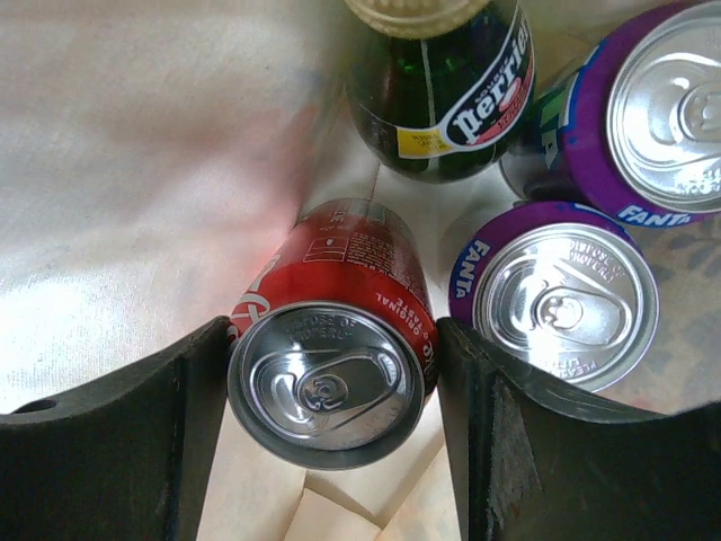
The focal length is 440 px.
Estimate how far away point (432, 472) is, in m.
0.269
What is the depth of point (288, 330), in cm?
11.3
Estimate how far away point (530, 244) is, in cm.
13.2
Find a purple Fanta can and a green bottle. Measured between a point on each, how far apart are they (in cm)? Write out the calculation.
Purple Fanta can: pixel (622, 140), depth: about 12.6 cm
Green bottle: pixel (442, 76), depth: about 10.6 cm
Gap across the image: about 5.6 cm
Depth gap = 12.6 - 10.6 = 2.0 cm
Distance = sqrt(gap across the image^2 + depth gap^2) = sqrt(5.6^2 + 2.0^2) = 5.9 cm
